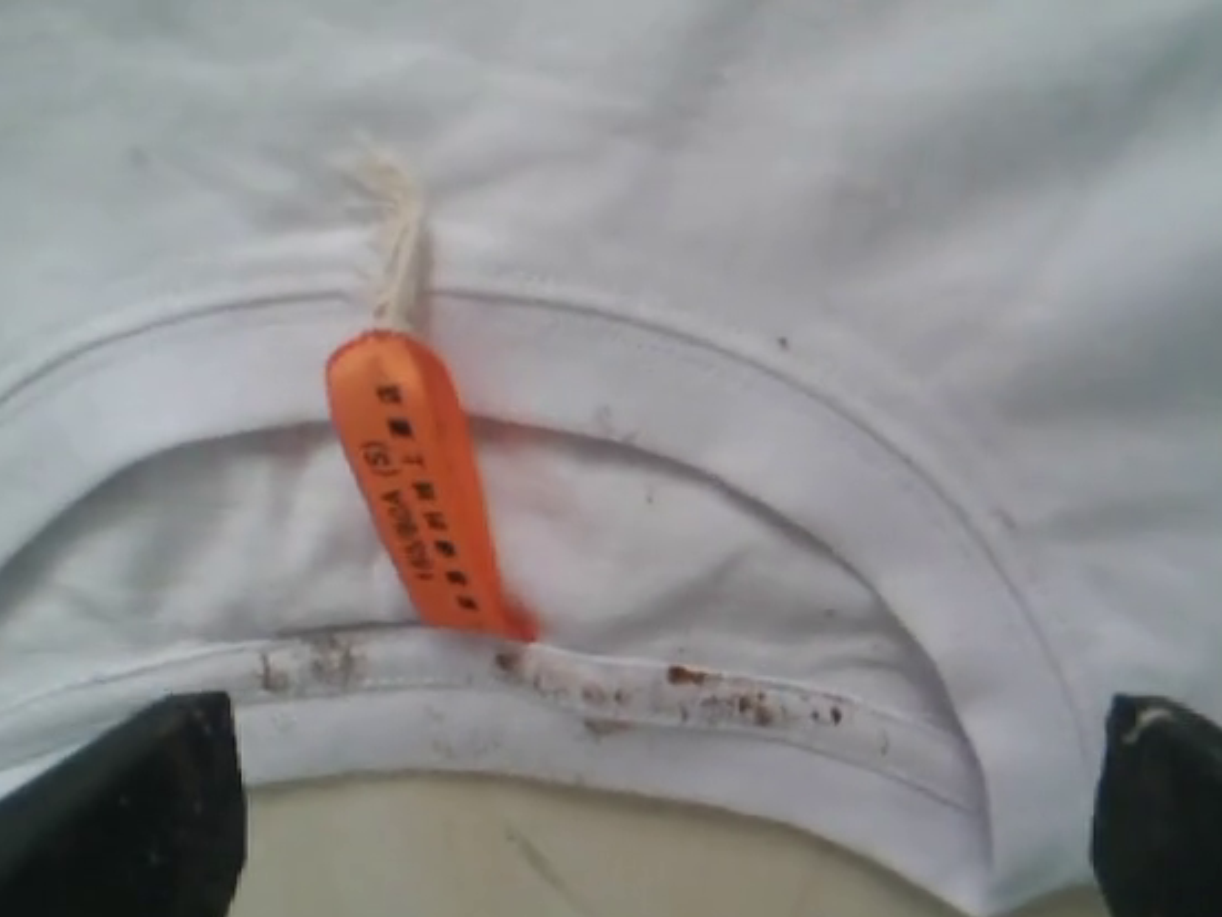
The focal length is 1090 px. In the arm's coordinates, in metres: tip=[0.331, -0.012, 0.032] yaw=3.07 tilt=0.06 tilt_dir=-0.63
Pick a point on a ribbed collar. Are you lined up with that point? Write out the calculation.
Ribbed collar: at (694, 734)
Going straight down, the gripper lands at: (689, 603)
Gap right in the picture ≈ 0.001 m
Gap up in the picture ≈ -0.022 m
Picture right, in the arm's axes = (cos(yaw), sin(yaw)) = (cos(3.07), sin(3.07)) = (-0.997, 0.072)
Picture up, in the arm's axes = (-sin(yaw), cos(yaw)) = (-0.072, -0.997)
Move = gap right × picture right + gap up × picture up = 0.001 × (-0.997, 0.072) + (-0.022) × (-0.072, -0.997) = (0.001, 0.022) m
Target = tip + move = (0.331, -0.012) + (0.001, 0.022) = (0.332, 0.010) m
Length of the move = √(0.001² + 0.022²) = 0.022 m
Lined up (within 0.02 m)? 0.022 ≥ 0.02, so no
